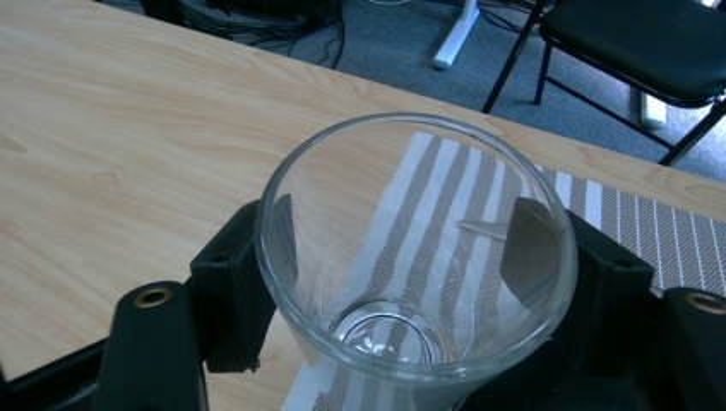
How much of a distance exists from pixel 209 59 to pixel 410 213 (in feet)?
1.062

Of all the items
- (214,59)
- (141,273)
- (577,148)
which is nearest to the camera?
(141,273)

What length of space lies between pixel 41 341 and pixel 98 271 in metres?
0.044

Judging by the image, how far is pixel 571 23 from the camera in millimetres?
780

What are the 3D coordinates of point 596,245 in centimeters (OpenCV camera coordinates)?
(4.8, 0.8, 7.5)

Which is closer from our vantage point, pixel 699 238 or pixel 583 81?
pixel 699 238

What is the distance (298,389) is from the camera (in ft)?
0.628

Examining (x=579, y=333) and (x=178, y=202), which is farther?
(x=178, y=202)

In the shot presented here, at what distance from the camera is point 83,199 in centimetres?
25.7

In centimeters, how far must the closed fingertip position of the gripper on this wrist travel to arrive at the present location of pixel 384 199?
1.1

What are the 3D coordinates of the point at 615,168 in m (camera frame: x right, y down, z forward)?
(0.204, -0.029, 0.298)

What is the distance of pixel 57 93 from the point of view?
0.323 m

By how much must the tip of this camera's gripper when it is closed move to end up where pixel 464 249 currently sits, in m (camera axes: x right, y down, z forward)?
(0.025, 0.008, 0.009)

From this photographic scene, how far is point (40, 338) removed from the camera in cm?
20.2

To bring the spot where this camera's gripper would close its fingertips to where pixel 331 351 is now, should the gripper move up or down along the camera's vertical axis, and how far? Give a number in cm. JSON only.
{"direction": "down", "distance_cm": 1.7}

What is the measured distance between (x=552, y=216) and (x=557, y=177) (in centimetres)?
23.7

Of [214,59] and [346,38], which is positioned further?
[346,38]

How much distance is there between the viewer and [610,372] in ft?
0.248

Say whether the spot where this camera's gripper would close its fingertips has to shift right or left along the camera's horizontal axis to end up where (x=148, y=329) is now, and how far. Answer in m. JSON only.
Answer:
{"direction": "left", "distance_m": 0.043}

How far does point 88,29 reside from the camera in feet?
1.263

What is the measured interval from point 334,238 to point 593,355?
79mm

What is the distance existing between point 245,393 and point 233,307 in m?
0.146

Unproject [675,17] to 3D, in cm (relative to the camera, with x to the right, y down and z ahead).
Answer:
(68.6, -41.0, 81.2)

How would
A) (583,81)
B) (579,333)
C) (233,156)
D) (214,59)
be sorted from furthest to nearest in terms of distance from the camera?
1. (583,81)
2. (214,59)
3. (233,156)
4. (579,333)

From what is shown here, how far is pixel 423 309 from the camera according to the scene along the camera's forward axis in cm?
16.3

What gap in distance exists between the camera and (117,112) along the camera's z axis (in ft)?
1.022
